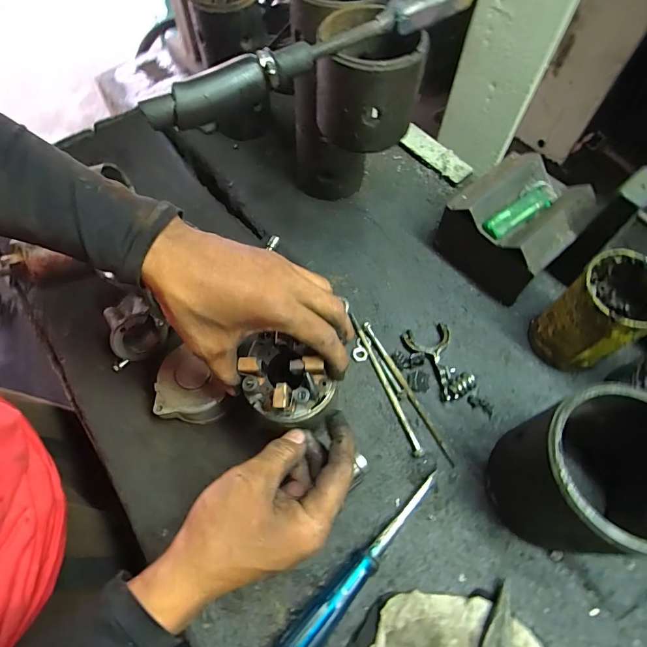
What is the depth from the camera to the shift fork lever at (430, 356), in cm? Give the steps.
Edges: (403, 332), (451, 400)
Real span parallel to the image plane ~ 8.7 cm
Span in pixels = sqrt((451 - 403)**2 + (400 - 332)**2) = 83 px
Focal length ~ 410 px
Distance from the camera = focal length * real span / span in pixels = 410 * 8.7 / 83 = 43.0 cm
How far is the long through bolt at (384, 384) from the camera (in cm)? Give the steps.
Edges: (352, 315), (420, 457)
Real span parallel to the image plane ~ 16.3 cm
Span in pixels = sqrt((420 - 352)**2 + (457 - 315)**2) = 157 px
Distance from the camera = focal length * real span / span in pixels = 410 * 16.3 / 157 = 42.6 cm
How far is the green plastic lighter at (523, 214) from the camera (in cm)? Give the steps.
Edges: (486, 232), (552, 187)
Real span parallel to the image plane ~ 8.4 cm
Span in pixels = sqrt((552 - 486)**2 + (232 - 187)**2) = 80 px
Distance from the camera = focal length * real span / span in pixels = 410 * 8.4 / 80 = 43.0 cm
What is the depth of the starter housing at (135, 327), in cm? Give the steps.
Edges: (110, 306), (145, 359)
Real span parallel to the image plane ~ 6.7 cm
Span in pixels = sqrt((145 - 110)**2 + (359 - 306)**2) = 64 px
Distance from the camera = focal length * real span / span in pixels = 410 * 6.7 / 64 = 42.9 cm
